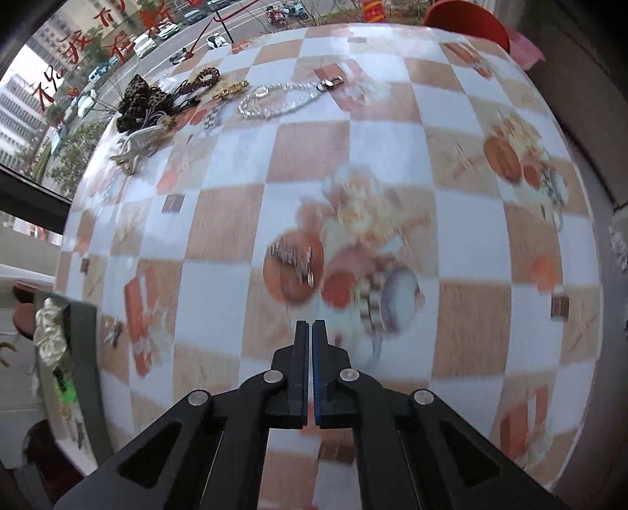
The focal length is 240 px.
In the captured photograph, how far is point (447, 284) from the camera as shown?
140 mm

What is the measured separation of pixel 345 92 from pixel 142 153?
0.255 metres

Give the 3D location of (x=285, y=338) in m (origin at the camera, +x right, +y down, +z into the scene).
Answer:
(-0.015, 0.047, 0.155)

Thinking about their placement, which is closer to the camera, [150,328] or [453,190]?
[453,190]

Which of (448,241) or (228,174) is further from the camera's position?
(228,174)

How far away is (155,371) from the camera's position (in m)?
0.170

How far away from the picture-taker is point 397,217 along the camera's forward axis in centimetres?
15.5

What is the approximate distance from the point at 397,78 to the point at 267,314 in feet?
0.855

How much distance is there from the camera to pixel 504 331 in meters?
0.123

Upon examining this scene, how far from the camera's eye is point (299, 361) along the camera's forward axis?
3.29 inches

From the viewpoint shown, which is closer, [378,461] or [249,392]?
[378,461]

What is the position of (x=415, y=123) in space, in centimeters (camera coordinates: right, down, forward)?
(9.3, -12.5, 16.7)

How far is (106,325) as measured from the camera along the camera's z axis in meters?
0.192

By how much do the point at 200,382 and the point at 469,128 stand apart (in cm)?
31.7

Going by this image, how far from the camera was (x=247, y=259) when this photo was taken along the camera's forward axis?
0.171m

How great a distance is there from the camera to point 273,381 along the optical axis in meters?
0.071

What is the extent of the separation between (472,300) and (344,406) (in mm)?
123

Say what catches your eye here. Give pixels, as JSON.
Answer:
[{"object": "crystal chain", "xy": [283, 98]}]
